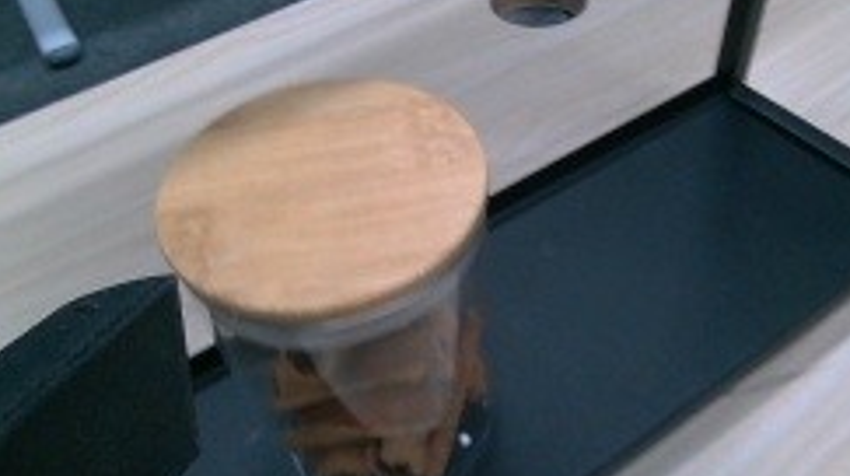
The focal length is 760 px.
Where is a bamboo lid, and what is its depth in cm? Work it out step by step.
Position in the image: (327, 187)
Endpoints: (163, 240), (482, 160)
Size in pixels = sqrt((482 - 163)**2 + (240 - 160)**2) = 329 px
Actual size ~ 6.4 cm
Depth = focal length * actual size / size in pixels = 760 * 6.4 / 329 = 14.8 cm
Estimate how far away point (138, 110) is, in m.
0.349
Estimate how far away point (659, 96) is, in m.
0.336
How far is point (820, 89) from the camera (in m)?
0.330
